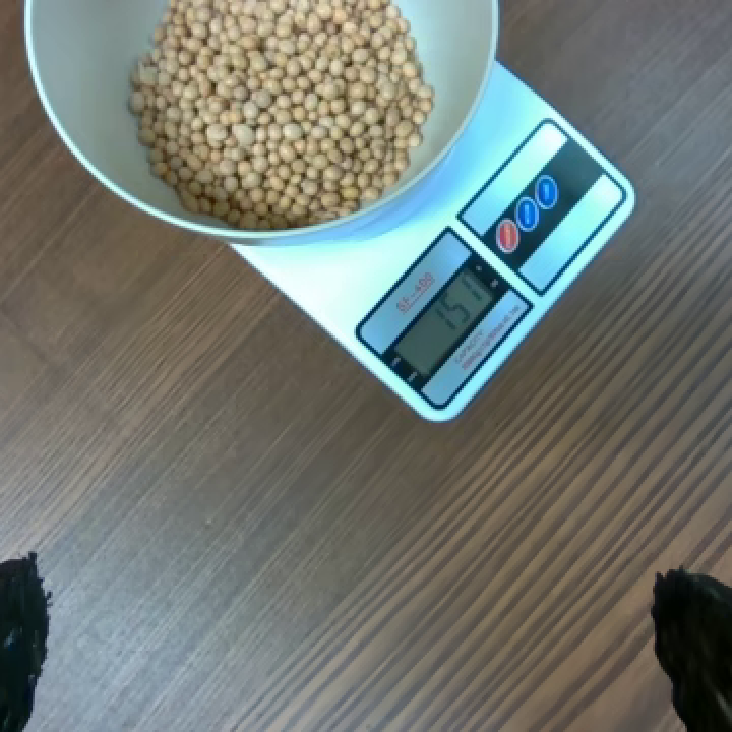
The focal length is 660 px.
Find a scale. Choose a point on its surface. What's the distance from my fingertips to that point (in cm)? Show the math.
Where the fingertips would meet: at (360, 601), depth ≈ 9.5 cm
Scale: at (432, 291), depth ≈ 30.4 cm
Ahead = object depth − fingertip depth = 30.4 − 9.5 = 20.9 cm
Right of the fingertips ≈ 3.1 cm
Down from the fingertips ≈ -6.9 cm
Distance = √(ahead² + right² + down²) = √(20.9² + 3.1² + (-6.9)²) = 22.2 cm
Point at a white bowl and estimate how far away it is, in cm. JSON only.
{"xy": [88, 33], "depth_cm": 25.4}
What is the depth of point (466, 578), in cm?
31.1
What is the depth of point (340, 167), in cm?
27.2
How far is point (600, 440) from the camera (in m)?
0.318
